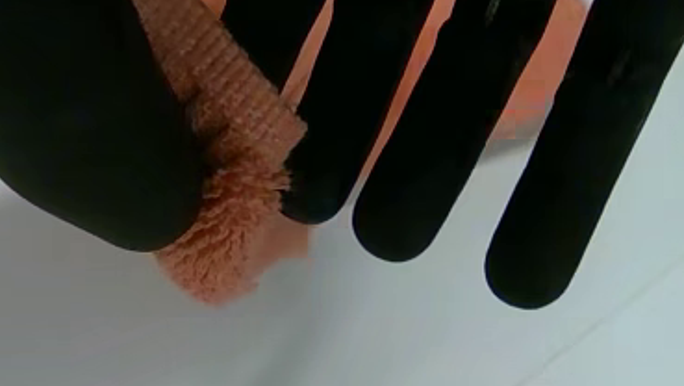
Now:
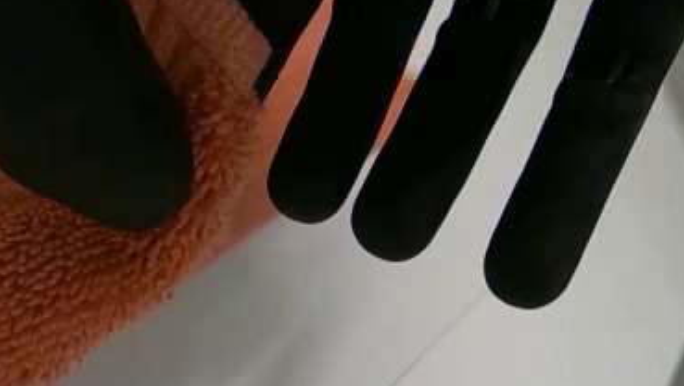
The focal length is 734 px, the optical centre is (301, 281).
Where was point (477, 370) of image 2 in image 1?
out of view
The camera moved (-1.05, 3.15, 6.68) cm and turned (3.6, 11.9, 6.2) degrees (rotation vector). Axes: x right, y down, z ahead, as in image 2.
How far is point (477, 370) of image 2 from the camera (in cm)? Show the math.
Same point in image 1: out of view, so can't triangulate
Depth by eye ≈ 29.3 cm
